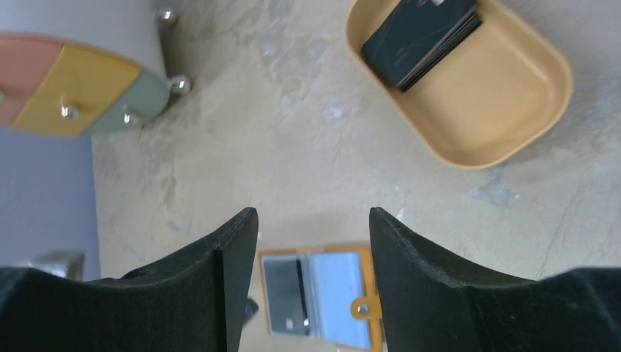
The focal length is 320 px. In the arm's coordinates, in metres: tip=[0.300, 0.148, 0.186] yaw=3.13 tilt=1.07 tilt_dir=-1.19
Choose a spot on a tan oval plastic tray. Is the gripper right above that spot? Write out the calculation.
Tan oval plastic tray: pixel (490, 98)
Going straight down, the gripper lands at: (423, 206)
Offset right in the image ≈ 0.058 m
Offset up in the image ≈ 0.089 m
Image right, in the arm's axes = (cos(yaw), sin(yaw)) = (cos(3.13), sin(3.13)) = (-1.000, 0.012)
Image up, in the arm's axes = (-sin(yaw), cos(yaw)) = (-0.012, -1.000)
Move = offset right × image right + offset up × image up = 0.058 × (-1.000, 0.012) + 0.089 × (-0.012, -1.000) = (-0.059, -0.088) m
Target = tip + move = (0.300, 0.148) + (-0.059, -0.088) = (0.241, 0.060) m
Length of the move = √((-0.059)² + (-0.088)²) = 0.106 m
Lined up (within 0.02 m)? 0.106 ≥ 0.02, so no
